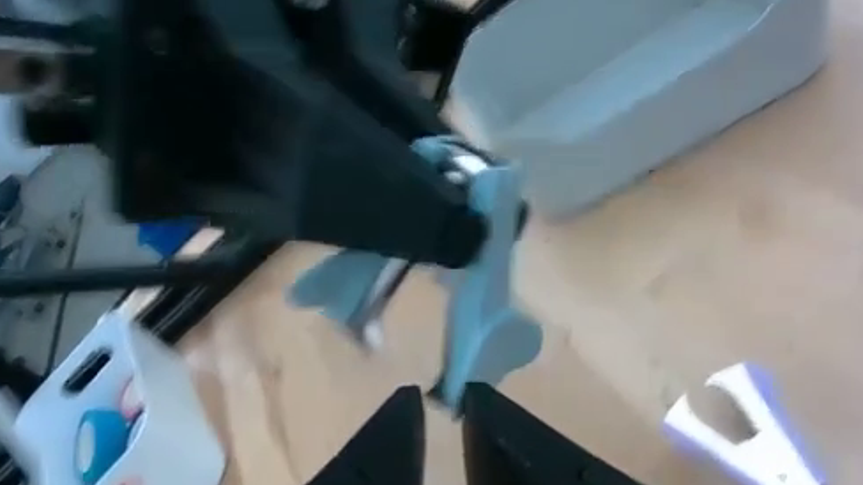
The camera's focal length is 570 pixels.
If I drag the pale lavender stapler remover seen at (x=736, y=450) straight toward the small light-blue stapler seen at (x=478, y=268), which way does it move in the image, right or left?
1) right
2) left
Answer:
2
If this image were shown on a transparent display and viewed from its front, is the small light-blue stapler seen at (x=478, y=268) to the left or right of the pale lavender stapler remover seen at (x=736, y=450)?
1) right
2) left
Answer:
2
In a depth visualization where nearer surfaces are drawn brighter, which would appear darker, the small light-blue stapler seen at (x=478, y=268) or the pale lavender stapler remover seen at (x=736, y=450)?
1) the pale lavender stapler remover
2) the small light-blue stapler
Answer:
1
